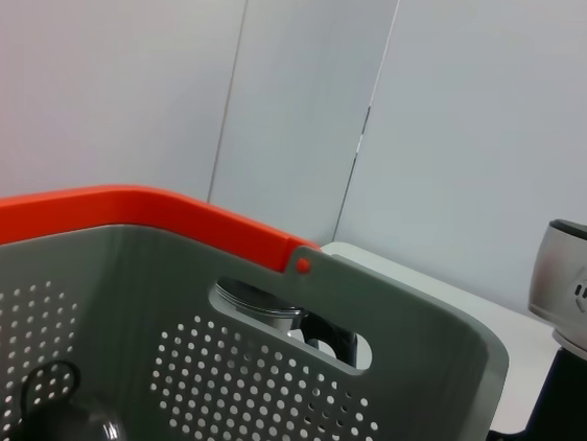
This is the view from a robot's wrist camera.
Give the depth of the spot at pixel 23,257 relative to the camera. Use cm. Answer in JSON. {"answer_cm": 35.2}
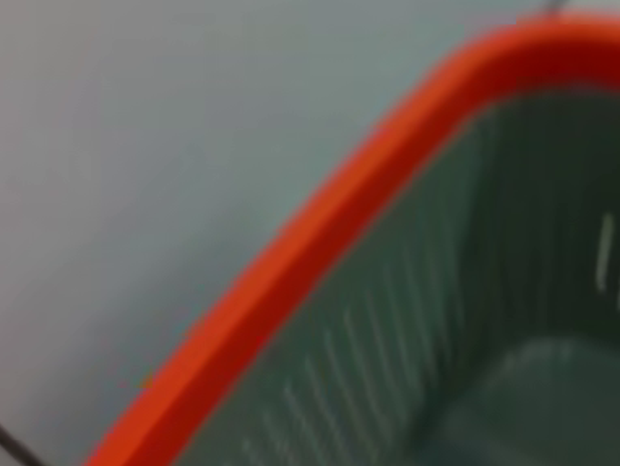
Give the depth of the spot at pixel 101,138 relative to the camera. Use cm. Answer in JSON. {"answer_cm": 28.9}
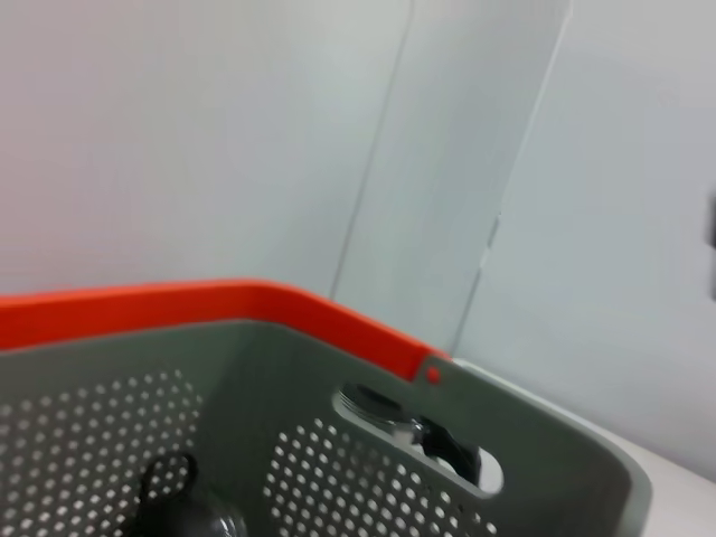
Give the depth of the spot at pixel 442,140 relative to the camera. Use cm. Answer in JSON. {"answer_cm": 72.7}
